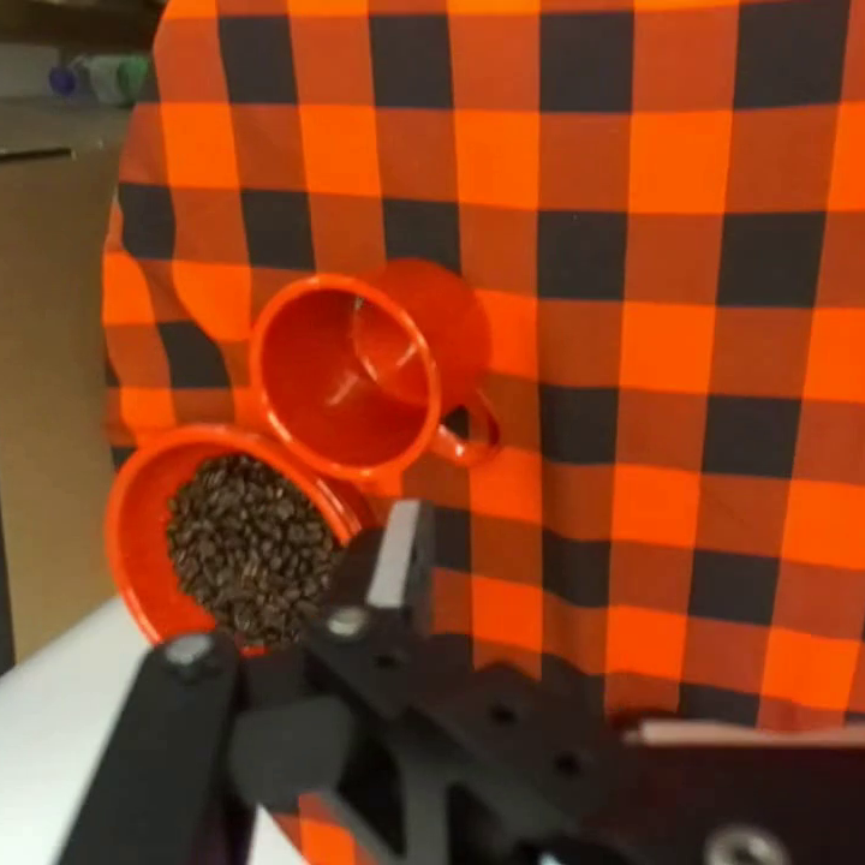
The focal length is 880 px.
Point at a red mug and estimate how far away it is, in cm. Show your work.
Pixel: (443, 324)
Edge pixels: (257, 389), (489, 354)
Size in the image = sqrt((489 - 257)^2 + (389 - 354)^2) = 235 px
Physical size: about 10.6 cm
Distance = focal length * physical size / size in the image = 880 * 10.6 / 235 = 39.7 cm
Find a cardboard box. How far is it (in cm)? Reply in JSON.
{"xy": [35, 397], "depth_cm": 61.0}
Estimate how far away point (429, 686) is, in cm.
10.0
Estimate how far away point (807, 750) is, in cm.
9.7
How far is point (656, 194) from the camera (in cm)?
37.8
